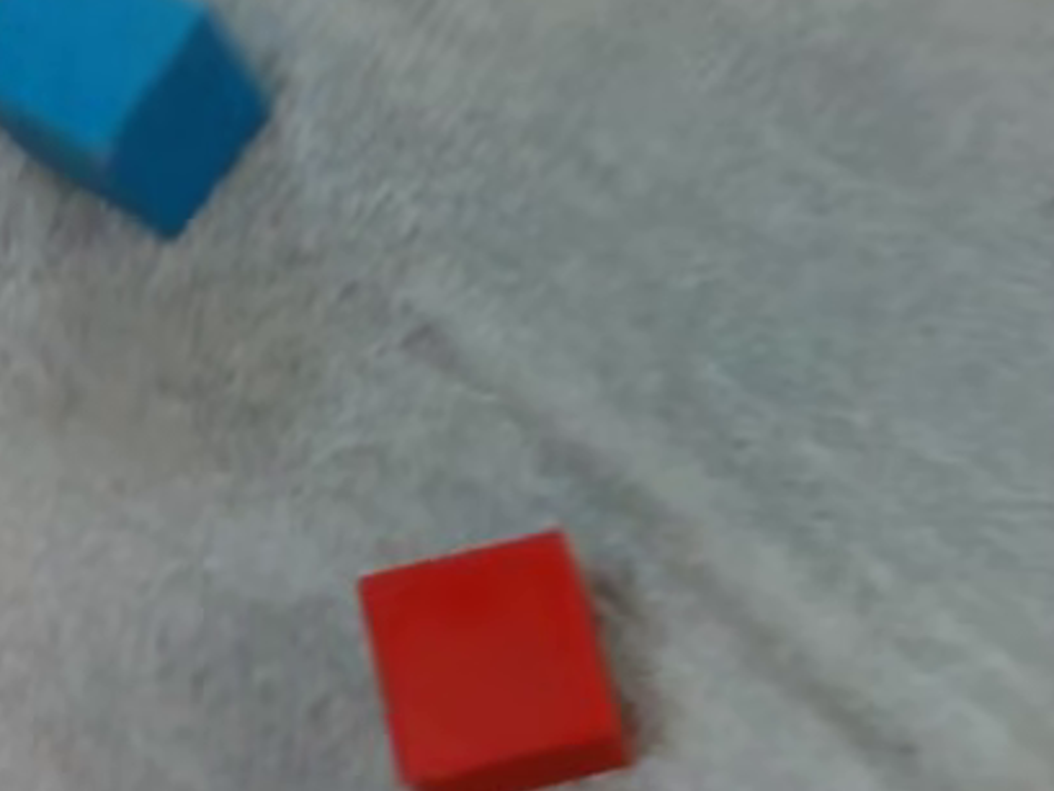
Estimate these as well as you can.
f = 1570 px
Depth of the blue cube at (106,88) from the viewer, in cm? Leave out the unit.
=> 32.6
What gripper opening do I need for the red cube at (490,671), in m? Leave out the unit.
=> 0.044
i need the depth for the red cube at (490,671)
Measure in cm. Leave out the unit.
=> 30.2
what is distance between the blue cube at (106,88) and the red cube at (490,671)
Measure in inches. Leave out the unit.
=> 5.8
